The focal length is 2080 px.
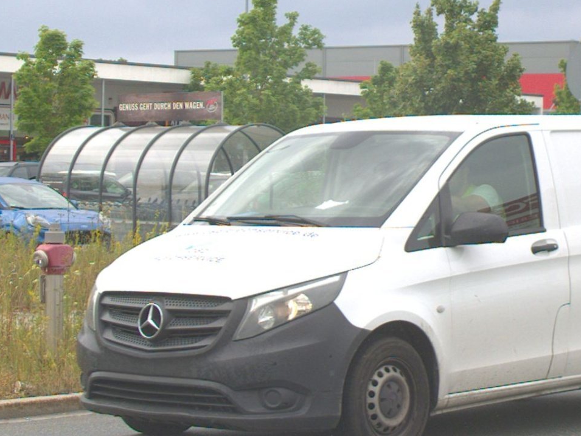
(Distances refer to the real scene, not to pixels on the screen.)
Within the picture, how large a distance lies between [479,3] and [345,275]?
84.2 feet

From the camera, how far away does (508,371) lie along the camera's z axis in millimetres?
11524

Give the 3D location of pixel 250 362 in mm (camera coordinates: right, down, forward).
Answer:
(-213, 768, 11237)

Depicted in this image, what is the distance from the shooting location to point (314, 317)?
35.9ft

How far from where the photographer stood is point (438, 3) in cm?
3613

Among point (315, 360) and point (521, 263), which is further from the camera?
point (521, 263)

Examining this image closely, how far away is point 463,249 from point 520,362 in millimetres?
757

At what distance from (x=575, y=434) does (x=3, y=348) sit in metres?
4.70

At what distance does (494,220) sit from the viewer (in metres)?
11.5

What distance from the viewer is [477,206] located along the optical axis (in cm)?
1157

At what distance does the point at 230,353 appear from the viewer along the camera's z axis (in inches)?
440

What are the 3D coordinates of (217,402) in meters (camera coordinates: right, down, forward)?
(-0.40, 0.99, 11.31)

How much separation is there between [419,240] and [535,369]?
107cm

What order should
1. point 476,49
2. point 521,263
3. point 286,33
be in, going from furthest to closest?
point 286,33, point 476,49, point 521,263

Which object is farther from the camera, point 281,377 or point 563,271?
point 563,271

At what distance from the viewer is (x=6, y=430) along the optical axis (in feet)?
40.1

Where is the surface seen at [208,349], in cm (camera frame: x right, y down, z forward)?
(-44, 70, 1129)

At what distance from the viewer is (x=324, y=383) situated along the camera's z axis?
10.9 meters

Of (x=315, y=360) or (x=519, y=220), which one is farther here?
(x=519, y=220)

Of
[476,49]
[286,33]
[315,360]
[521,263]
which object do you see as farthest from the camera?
[286,33]

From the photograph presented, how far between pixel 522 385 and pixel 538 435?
24.0 inches

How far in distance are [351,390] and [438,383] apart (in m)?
0.50

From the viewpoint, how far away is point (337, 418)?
10.9 metres
